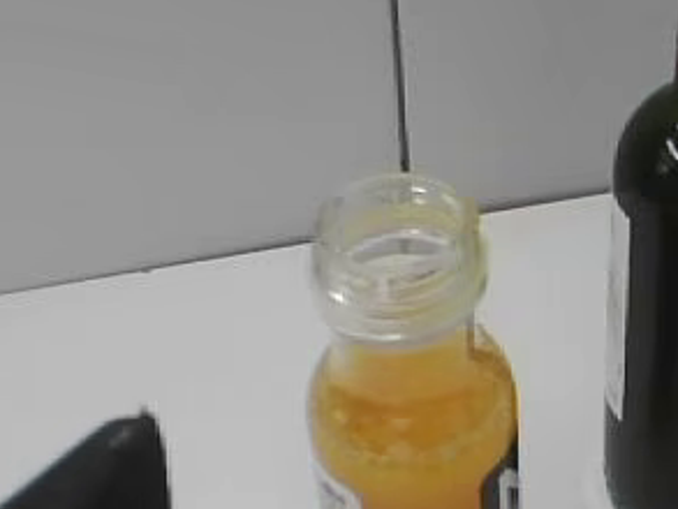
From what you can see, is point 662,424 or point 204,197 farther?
point 204,197

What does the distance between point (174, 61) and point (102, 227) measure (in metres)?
0.087

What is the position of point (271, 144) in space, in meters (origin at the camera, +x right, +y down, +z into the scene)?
(-0.028, -0.047, 0.489)

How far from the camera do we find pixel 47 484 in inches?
4.16

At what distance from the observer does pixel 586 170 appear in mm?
517

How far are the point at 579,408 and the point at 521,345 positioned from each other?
38 millimetres

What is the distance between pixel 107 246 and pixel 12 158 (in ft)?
0.193

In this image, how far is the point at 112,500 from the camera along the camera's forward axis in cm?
10.6

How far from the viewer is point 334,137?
492 millimetres

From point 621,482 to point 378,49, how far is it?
20.3 cm

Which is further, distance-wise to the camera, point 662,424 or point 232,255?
point 232,255

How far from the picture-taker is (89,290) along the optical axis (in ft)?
1.678

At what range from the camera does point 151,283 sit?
510 mm

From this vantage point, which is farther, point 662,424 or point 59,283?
point 59,283

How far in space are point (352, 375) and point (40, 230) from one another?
10.97 inches

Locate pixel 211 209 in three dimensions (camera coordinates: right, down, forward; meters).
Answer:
(-0.055, -0.020, 0.504)

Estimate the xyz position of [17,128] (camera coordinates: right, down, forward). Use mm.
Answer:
(-124, -50, 458)

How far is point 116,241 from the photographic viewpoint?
0.505 meters

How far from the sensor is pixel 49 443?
0.443 m

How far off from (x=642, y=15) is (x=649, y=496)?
21.7cm

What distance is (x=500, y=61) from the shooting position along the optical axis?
474 millimetres
